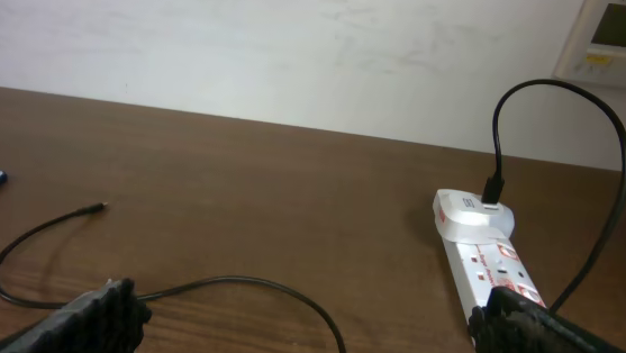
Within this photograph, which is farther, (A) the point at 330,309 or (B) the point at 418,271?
(B) the point at 418,271

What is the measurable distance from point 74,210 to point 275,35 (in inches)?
14.47

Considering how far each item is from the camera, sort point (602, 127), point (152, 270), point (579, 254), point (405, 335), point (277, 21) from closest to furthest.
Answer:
point (405, 335) < point (152, 270) < point (579, 254) < point (277, 21) < point (602, 127)

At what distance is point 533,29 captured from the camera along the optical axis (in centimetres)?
53.0

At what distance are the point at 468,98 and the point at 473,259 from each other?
340 millimetres

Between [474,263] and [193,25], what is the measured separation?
0.51 m

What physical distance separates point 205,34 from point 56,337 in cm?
57.6

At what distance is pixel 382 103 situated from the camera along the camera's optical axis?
0.60 metres

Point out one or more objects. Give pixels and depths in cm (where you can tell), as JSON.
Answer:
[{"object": "cable", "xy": [238, 279]}, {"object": "thermostat panel", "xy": [620, 35], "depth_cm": 51.6}]

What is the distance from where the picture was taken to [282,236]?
377 millimetres

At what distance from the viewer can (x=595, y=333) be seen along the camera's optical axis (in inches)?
12.39

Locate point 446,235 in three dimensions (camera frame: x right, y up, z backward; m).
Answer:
(0.133, -0.059, -0.363)

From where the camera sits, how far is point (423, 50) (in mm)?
556

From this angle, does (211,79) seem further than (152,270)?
Yes

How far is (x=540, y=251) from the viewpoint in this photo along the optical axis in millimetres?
409

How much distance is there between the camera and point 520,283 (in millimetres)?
314

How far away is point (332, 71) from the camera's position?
22.96 inches

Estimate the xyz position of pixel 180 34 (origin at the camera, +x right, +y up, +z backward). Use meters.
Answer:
(-0.210, 0.226, -0.572)
